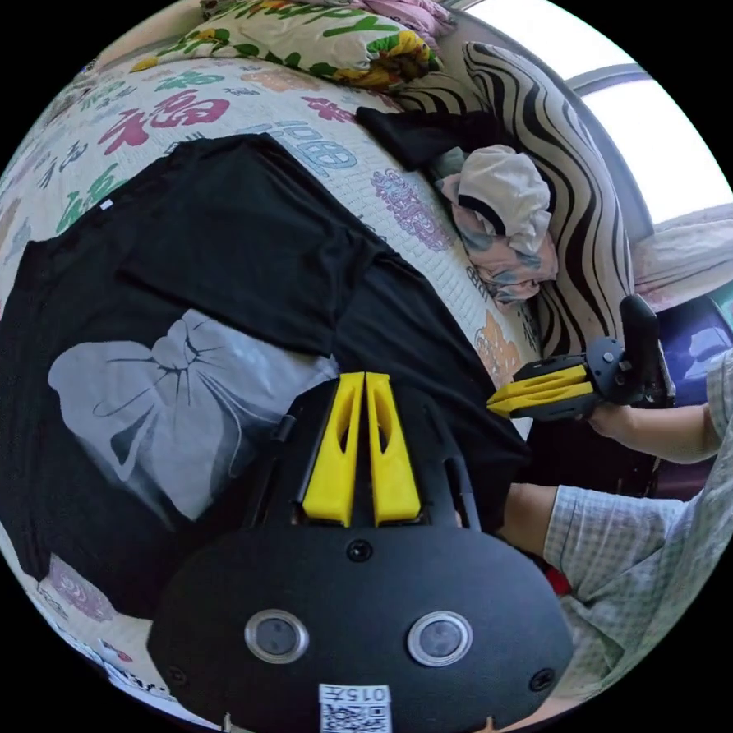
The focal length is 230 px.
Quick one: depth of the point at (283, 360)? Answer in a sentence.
The camera is separated from the point at (283, 360) by 164 mm.
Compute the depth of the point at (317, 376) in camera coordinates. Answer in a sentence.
Seen from the camera, the point at (317, 376) lies at a depth of 177 mm.
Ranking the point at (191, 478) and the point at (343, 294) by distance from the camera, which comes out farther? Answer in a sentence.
Of the point at (191, 478) and the point at (343, 294), the camera is farther from the point at (343, 294).
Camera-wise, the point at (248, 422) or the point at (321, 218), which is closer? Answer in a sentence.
Between the point at (248, 422) and the point at (321, 218), the one that comes first in depth is the point at (248, 422).
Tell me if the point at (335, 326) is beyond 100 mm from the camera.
yes
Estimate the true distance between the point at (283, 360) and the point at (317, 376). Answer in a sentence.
The real-world distance between the point at (283, 360) and the point at (317, 376) is approximately 29 mm.
